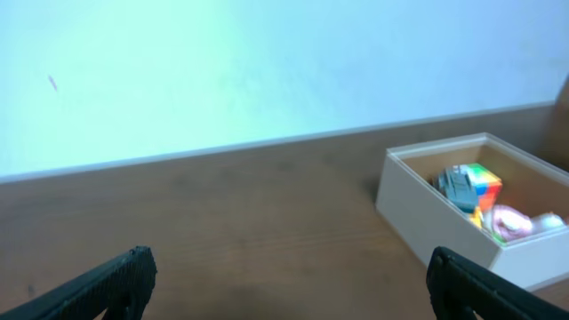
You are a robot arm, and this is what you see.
Q: How far in front of the tool tip does the multicoloured puzzle cube at 486,182 sit along the gripper's axis, ignoring sideways offset?
A: 30.1 centimeters forward.
Q: left or right for the multicoloured puzzle cube at 486,182
A: My answer: right.
